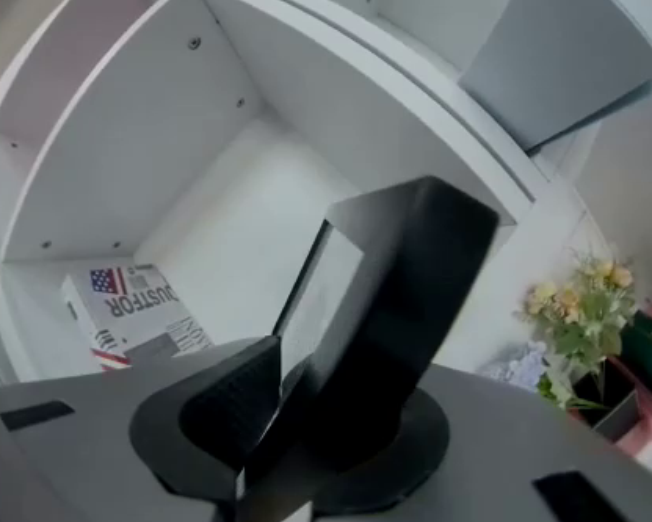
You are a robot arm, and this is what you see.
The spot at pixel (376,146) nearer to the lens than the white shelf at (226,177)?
Yep.

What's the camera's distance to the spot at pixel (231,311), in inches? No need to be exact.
15 in.

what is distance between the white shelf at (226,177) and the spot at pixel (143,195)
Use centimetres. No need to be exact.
14 cm.

